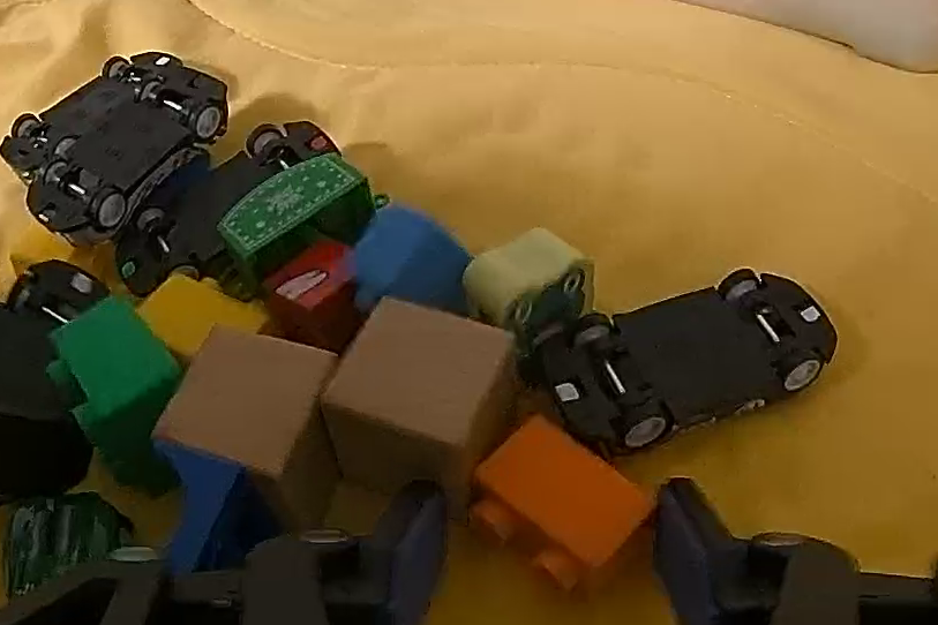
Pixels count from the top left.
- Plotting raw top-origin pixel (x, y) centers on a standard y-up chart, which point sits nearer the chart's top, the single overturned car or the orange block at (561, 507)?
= the orange block
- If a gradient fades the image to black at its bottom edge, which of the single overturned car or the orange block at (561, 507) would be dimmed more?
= the orange block
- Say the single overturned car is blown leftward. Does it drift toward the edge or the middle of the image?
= the middle
